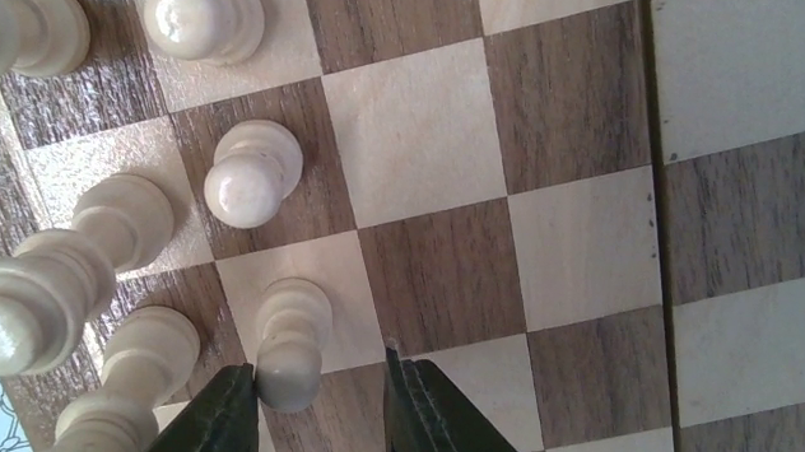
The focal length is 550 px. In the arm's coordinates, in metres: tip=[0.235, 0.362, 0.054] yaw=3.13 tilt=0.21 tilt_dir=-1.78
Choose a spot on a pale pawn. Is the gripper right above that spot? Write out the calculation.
Pale pawn: at (293, 335)
Where the gripper would land: (331, 350)
Error right in the image ≈ -0.007 m
Error up in the image ≈ 0.009 m
Image right, in the arm's axes = (cos(yaw), sin(yaw)) = (cos(3.13), sin(3.13)) = (-1.000, 0.012)
Image up, in the arm's axes = (-sin(yaw), cos(yaw)) = (-0.012, -1.000)
Move = error right * image right + error up * image up = -0.007 * (-1.000, 0.012) + 0.009 * (-0.012, -1.000) = (0.007, -0.009) m
Target = tip + move = (0.235, 0.362) + (0.007, -0.009) = (0.242, 0.353) m
Distance to move = sqrt(0.007^2 + (-0.009)^2) = 0.011 m
Lined up (within 0.02 m)? 0.011 < 0.02, so yes
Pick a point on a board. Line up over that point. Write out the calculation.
Board: at (569, 144)
Where the gripper would land: (331, 350)
Error right in the image ≈ 0.046 m
Error up in the image ≈ 0.041 m
Image right, in the arm's axes = (cos(yaw), sin(yaw)) = (cos(3.13), sin(3.13)) = (-1.000, 0.012)
Image up, in the arm's axes = (-sin(yaw), cos(yaw)) = (-0.012, -1.000)
Move = error right * image right + error up * image up = 0.046 * (-1.000, 0.012) + 0.041 * (-0.012, -1.000) = (-0.046, -0.040) m
Target = tip + move = (0.235, 0.362) + (-0.046, -0.040) = (0.189, 0.322) m
Distance to move = sqrt((-0.046)^2 + (-0.040)^2) = 0.061 m
Lined up to begin with (within 0.02 m)? 0.061 >= 0.02, so no
